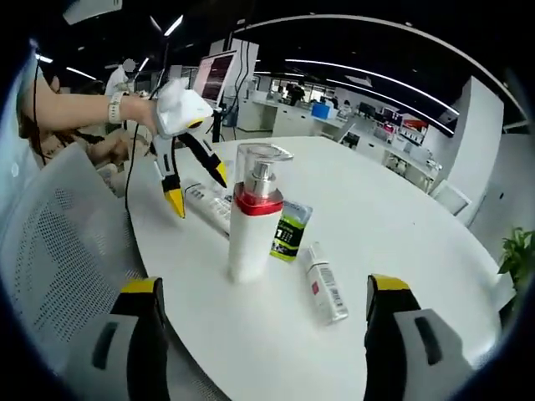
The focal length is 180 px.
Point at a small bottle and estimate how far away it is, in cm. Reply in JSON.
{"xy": [257, 200], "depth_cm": 13.8}
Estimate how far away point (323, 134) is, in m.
2.54
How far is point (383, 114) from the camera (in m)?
3.52
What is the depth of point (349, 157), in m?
0.81
